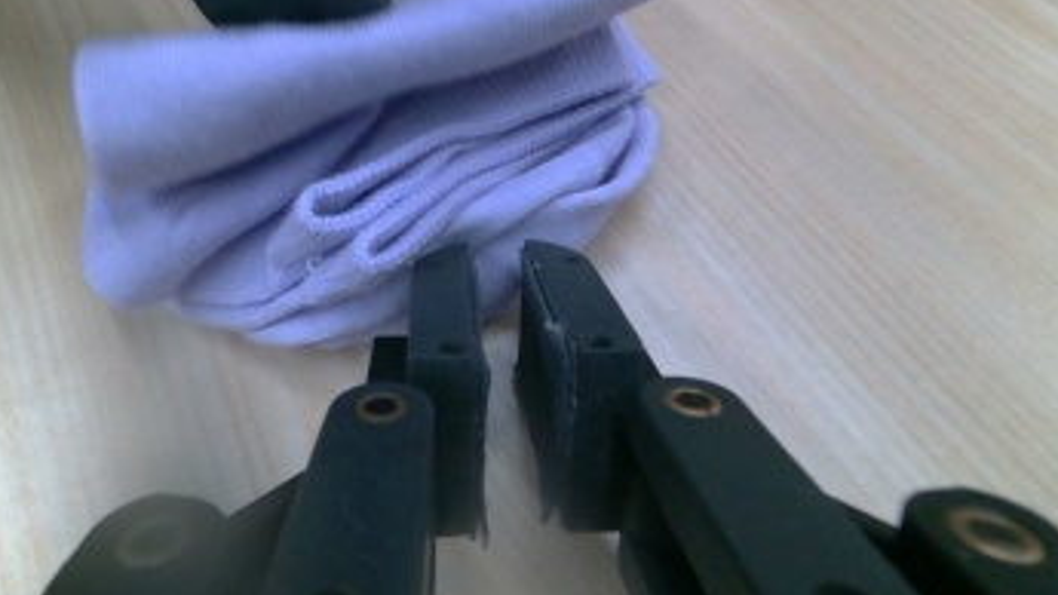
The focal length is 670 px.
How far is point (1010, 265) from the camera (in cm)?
10.8
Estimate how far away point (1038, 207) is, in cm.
11.2
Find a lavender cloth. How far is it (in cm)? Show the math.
Location: (311, 151)
Opposite edges: (84, 244), (646, 60)
Size in pixels = √((646 − 84)² + (244 − 60)²) = 591 px
Actual size ≈ 9.9 cm
Depth = focal length × actual size / size in pixels = 670 × 9.9 / 591 = 11.2 cm
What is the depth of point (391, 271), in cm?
10.0
